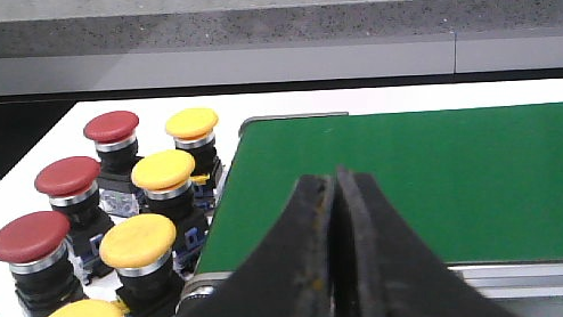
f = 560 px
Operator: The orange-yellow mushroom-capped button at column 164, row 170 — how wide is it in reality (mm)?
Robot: 37 mm.
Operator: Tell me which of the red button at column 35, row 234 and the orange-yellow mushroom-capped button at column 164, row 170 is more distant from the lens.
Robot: The orange-yellow mushroom-capped button.
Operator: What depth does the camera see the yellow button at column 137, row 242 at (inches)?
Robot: 11.4 in.
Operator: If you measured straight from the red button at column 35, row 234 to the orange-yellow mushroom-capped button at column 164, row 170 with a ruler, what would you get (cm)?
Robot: 7.6 cm.
